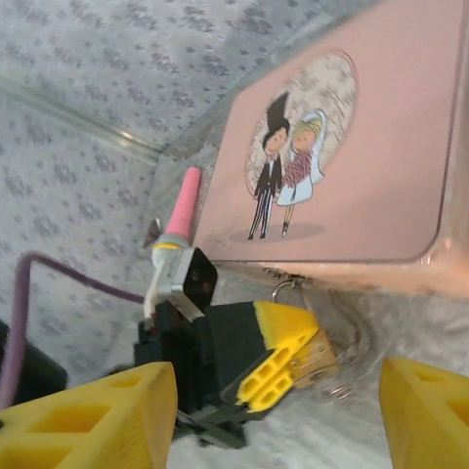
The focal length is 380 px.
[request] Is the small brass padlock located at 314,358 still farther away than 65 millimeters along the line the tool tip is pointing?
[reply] Yes.
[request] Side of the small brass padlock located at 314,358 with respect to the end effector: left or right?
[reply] Right.
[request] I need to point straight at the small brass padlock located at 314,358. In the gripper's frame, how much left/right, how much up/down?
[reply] 23 millimeters to the right and 90 millimeters down.
